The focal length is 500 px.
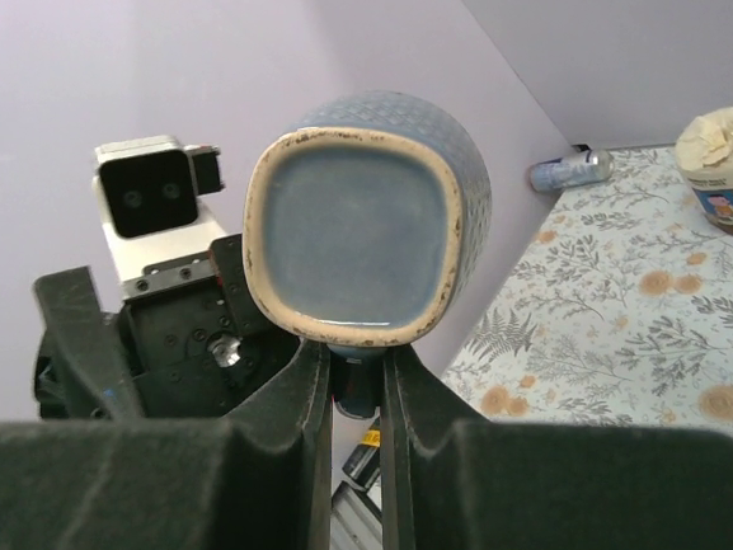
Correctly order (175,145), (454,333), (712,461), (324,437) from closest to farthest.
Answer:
(712,461) → (324,437) → (175,145) → (454,333)

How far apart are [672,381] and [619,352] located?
7.6cm

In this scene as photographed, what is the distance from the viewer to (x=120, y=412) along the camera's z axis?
16.7 centimetres

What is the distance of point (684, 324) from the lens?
0.583 metres

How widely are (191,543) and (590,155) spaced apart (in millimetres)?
885

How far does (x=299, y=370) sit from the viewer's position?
10.4 cm

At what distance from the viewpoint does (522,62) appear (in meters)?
0.846

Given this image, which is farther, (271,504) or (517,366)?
(517,366)

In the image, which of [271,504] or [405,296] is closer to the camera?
[271,504]

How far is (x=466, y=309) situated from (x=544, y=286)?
0.154m

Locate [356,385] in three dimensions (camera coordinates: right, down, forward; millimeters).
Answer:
(-2, 26, 118)

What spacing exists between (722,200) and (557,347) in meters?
0.267

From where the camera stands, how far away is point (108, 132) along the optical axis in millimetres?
607

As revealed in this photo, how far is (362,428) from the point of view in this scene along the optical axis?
83.0 cm

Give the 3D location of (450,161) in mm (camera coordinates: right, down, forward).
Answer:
(16, -21, 93)

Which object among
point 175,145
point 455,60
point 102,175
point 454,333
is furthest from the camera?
point 454,333

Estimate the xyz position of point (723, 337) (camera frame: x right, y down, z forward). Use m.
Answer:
(0.392, 0.068, 0.543)

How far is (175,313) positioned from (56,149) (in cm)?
48.9

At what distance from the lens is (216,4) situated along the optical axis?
64.0 centimetres

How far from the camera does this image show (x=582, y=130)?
0.901 m

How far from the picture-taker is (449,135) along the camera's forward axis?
0.100m

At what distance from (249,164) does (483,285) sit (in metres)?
0.461
